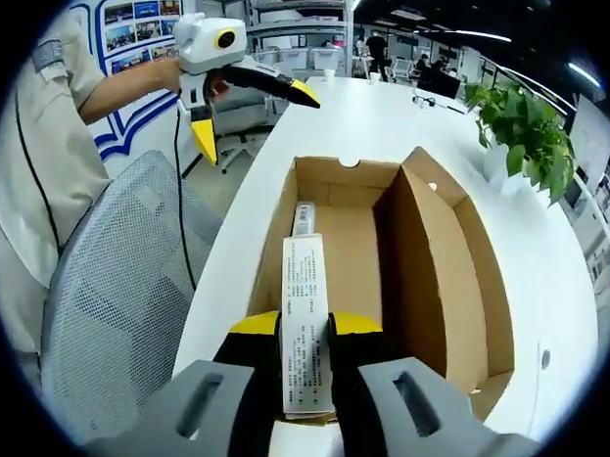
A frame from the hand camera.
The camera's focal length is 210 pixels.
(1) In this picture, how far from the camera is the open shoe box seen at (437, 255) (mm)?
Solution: 170 millimeters.
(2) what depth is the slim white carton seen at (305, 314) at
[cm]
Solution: Estimated at 11.2 centimeters.
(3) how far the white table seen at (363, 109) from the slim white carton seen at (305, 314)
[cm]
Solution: 76.4 centimeters
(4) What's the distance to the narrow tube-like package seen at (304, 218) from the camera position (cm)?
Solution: About 27.8 centimeters from the camera.
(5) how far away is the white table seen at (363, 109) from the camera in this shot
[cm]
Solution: It's 65.3 centimeters away.
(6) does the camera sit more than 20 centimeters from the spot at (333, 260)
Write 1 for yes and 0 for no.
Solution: 1
